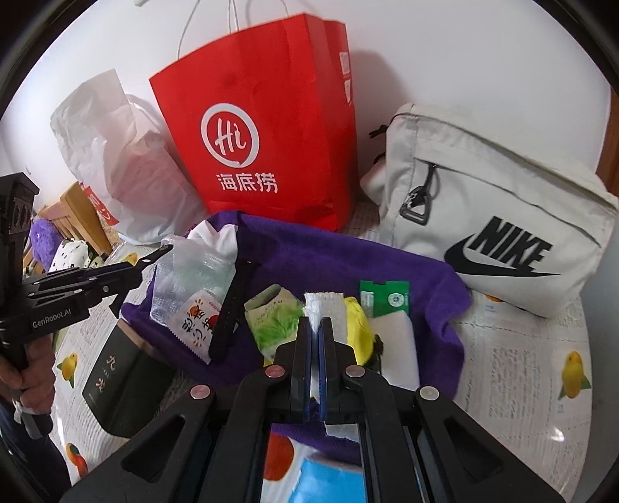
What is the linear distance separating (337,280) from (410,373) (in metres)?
0.142

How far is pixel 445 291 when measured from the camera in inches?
8.25

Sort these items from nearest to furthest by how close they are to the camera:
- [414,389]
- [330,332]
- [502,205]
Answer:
[330,332], [414,389], [502,205]

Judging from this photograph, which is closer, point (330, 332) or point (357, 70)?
point (330, 332)

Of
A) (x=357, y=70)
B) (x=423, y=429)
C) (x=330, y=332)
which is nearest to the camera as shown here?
(x=423, y=429)

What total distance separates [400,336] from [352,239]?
130 mm

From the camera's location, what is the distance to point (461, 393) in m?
0.171

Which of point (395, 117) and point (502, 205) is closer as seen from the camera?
point (502, 205)

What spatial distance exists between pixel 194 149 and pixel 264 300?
22.3cm

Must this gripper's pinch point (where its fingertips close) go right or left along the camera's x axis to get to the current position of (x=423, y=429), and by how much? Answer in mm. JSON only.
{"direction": "right", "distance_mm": 31}

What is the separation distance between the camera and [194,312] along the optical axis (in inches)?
9.28

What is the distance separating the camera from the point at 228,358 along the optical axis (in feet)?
0.740

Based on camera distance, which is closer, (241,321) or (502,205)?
(502,205)

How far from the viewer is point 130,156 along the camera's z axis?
0.828ft

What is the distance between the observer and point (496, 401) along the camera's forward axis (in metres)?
0.154

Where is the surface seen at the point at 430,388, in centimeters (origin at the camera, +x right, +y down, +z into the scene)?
(3.9, 4.2, 6.6)

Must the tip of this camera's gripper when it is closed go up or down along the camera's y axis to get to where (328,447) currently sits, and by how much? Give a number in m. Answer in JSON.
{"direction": "down", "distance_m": 0.100}

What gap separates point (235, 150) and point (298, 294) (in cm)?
18.3

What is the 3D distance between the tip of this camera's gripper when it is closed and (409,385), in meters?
0.087

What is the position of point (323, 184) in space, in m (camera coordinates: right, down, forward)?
(0.010, -0.086, 0.248)

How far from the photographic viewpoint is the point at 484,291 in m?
0.223

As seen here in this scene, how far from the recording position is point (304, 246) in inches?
11.80

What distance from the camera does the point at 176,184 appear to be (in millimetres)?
326

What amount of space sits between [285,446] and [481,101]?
18.43 inches

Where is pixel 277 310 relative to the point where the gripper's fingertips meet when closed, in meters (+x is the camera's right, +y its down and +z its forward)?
(-0.034, 0.006, 0.079)

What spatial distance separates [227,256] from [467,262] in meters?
0.264

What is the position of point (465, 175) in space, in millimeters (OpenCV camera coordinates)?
(143, -83, 183)
